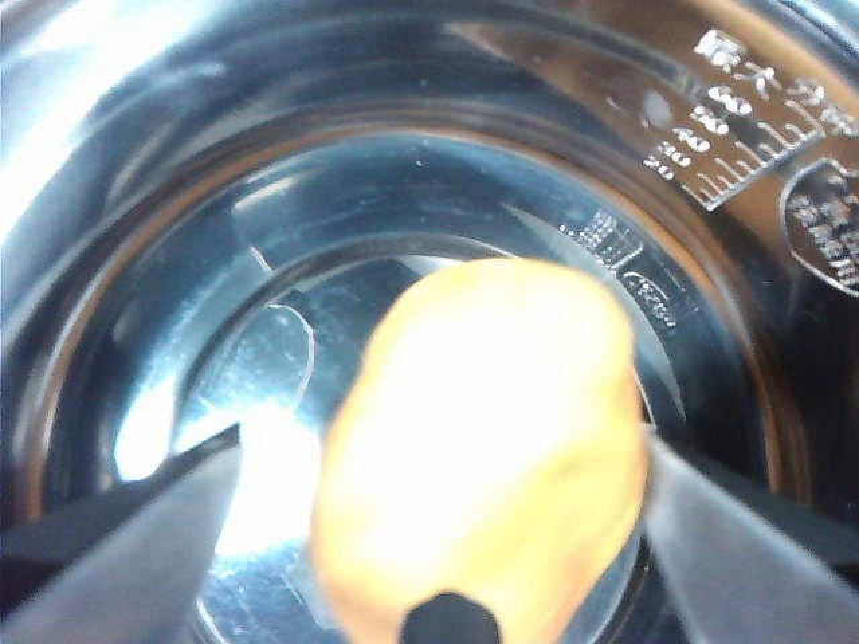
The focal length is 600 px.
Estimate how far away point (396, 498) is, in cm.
9.9
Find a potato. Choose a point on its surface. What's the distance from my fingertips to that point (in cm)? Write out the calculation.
Where the fingertips would meet: pixel (439, 437), depth ≈ 13.4 cm
Potato: pixel (483, 450), depth ≈ 9.8 cm
Forward = object depth − fingertip depth = 9.8 − 13.4 = -3.6 cm
Right of the fingertips ≈ 0.7 cm
Down from the fingertips ≈ -0.5 cm
Distance = √(forward² + right² + down²) = √((-3.6)² + 0.7² + (-0.5)²) = 3.7 cm
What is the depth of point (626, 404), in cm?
10.8
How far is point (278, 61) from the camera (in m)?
0.108
